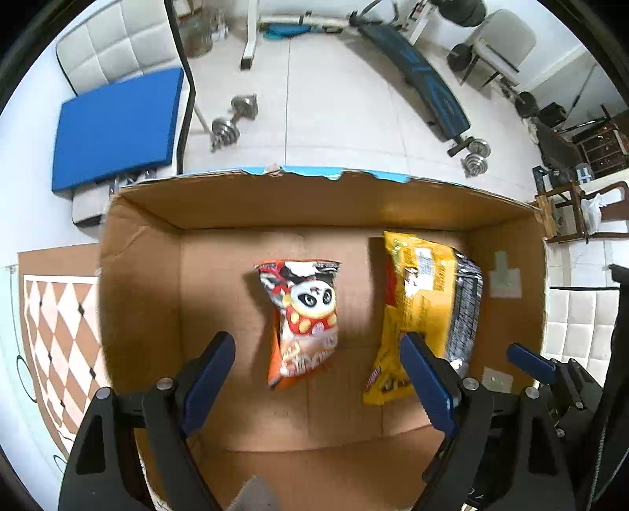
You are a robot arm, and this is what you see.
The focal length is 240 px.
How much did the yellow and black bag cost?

Can't tell from the photo.

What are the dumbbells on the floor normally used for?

They are normally used for strength training.

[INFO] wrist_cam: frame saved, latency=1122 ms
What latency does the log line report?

The log line reports a latency of 1122 ms.

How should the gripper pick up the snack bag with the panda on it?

Grip it gently so the bag doesn't burst and its contents don't get crushed.

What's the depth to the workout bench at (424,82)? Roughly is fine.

about 94 centimetres

